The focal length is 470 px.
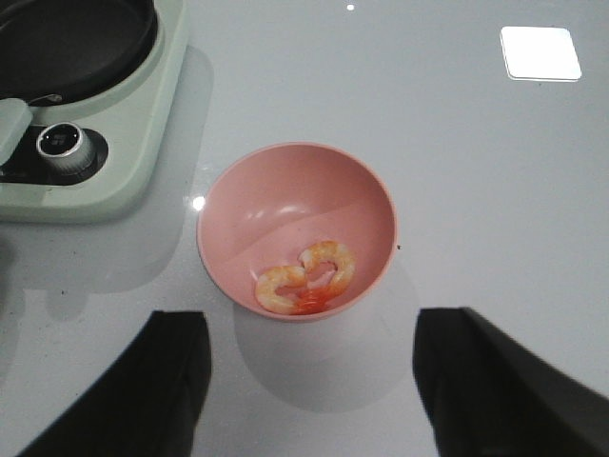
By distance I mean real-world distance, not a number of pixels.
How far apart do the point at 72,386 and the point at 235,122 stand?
0.822ft

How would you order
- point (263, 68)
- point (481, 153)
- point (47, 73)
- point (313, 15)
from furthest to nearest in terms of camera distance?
point (313, 15) → point (263, 68) → point (481, 153) → point (47, 73)

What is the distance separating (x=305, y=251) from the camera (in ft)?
1.152

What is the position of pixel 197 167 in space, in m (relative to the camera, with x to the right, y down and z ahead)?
(-0.091, -0.044, 0.410)

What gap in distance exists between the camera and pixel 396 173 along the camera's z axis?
0.404 m

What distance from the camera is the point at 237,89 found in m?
0.455

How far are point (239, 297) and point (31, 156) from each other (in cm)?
18.1

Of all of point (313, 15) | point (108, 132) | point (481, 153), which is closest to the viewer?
point (108, 132)

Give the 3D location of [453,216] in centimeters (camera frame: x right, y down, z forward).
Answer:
(12.3, -0.1, 38.2)

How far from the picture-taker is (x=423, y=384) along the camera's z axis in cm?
10.4

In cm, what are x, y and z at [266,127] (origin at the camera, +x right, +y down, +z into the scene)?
(-3.2, -8.3, 43.1)

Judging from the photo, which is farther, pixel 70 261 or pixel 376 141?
pixel 376 141

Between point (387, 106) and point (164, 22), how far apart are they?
21.4 centimetres

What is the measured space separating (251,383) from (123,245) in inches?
5.91

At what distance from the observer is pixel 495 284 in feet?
1.157

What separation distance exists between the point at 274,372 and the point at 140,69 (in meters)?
0.259

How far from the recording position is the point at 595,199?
388 millimetres

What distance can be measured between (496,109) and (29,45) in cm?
41.6

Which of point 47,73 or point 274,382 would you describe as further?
point 47,73

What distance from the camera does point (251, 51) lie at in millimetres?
480

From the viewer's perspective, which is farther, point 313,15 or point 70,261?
point 313,15

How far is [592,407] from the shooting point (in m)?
0.072

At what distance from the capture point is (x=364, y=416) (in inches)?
12.18
